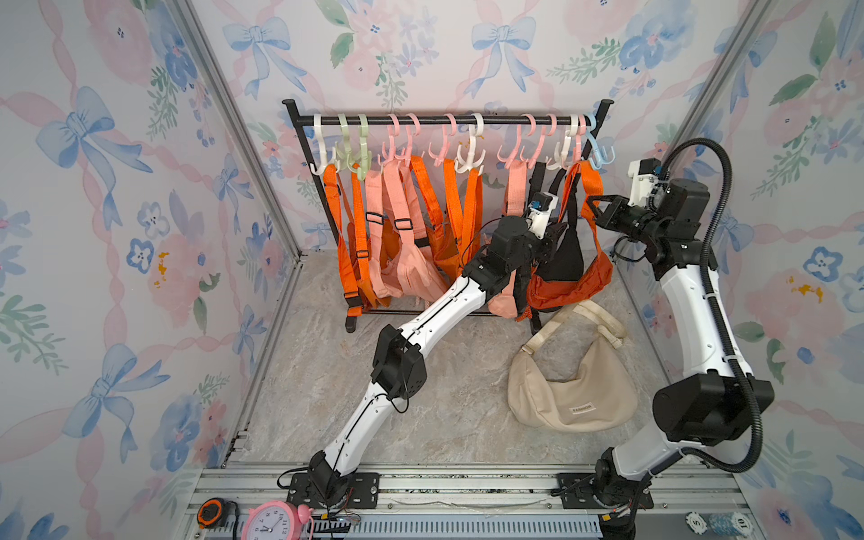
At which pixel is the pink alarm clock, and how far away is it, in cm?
(267, 519), 70.0 cm
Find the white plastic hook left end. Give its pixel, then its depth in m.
(326, 166), 0.756 m
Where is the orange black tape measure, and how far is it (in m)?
(212, 512), 0.705 m
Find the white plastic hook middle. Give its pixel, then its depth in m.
(477, 125), 0.668 m
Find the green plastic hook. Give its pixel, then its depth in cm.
(356, 157), 77.8 cm
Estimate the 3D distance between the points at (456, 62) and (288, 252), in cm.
83.5
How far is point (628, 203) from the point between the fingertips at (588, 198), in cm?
10.5
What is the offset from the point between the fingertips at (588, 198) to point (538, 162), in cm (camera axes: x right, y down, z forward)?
-11.4, -7.9, -0.6
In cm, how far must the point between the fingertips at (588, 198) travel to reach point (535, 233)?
15.9
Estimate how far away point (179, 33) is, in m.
0.716
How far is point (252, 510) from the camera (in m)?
0.698
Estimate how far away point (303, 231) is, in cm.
120.0
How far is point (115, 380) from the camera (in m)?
0.558
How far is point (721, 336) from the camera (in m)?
0.469
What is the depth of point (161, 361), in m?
0.652
